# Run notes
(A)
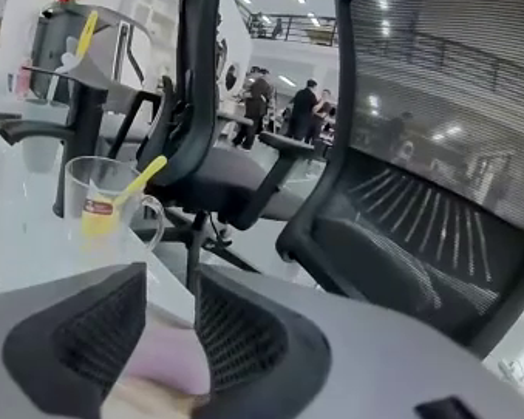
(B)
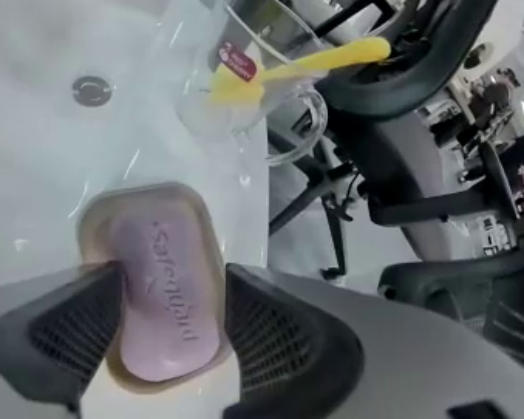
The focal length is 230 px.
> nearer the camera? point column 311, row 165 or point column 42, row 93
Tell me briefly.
Point column 42, row 93, I think.
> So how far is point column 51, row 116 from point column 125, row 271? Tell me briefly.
That's roughly 24 cm.
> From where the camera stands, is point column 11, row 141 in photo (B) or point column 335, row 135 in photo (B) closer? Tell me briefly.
Point column 11, row 141 in photo (B) is nearer the lens.
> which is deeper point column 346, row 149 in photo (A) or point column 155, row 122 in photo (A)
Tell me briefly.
Point column 155, row 122 in photo (A) is the more distant one.
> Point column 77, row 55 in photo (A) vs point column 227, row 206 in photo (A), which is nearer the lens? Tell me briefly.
Point column 77, row 55 in photo (A) is nearer.
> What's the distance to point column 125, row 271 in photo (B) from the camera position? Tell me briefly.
Point column 125, row 271 in photo (B) sits about 10 cm away.
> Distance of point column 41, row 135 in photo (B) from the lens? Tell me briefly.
Close to 17 cm.
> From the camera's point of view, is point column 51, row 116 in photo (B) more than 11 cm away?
yes
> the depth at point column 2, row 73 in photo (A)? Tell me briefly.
The camera is 65 cm from point column 2, row 73 in photo (A).
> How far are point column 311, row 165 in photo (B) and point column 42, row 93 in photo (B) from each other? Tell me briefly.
77 cm or so.
